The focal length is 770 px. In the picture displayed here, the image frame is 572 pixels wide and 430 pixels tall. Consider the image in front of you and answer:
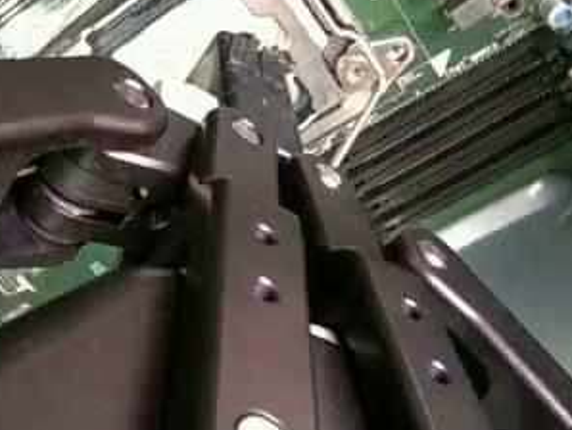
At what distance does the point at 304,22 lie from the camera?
0.20 metres

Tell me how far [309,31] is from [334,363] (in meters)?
0.13

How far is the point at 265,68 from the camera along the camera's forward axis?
16.0 cm

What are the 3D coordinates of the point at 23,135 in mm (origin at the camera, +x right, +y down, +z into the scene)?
(-33, -10, 92)

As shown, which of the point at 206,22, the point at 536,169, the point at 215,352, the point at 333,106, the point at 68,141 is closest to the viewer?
the point at 215,352

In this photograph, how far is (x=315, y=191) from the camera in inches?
5.05

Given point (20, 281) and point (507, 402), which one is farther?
point (20, 281)

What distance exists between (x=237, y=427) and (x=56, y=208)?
0.05 meters

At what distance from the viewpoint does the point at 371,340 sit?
0.318ft

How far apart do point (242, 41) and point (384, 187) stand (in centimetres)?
9.1

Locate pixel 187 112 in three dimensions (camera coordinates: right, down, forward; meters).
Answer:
(-0.018, -0.019, 0.137)

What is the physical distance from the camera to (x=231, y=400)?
0.07 metres

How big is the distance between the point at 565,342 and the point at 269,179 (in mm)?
123

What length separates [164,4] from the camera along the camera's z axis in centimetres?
20.0

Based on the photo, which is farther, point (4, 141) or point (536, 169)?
point (536, 169)

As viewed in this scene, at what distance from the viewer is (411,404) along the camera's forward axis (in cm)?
8.6

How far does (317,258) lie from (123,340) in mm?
43

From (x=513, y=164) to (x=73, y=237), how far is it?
166mm

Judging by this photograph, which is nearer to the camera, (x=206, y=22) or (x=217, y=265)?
(x=217, y=265)

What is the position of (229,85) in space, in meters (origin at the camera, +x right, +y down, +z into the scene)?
(-0.011, -0.025, 0.146)

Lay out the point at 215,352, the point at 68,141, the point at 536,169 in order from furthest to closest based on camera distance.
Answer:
the point at 536,169 > the point at 68,141 > the point at 215,352

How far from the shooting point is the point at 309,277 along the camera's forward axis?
4.55 inches

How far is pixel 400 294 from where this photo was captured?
0.344ft
